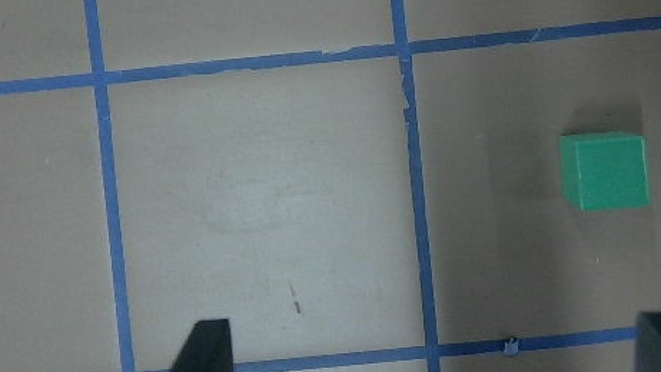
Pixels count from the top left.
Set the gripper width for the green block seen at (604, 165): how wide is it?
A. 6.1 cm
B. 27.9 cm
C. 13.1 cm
A
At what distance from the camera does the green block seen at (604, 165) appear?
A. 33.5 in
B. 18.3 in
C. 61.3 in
B
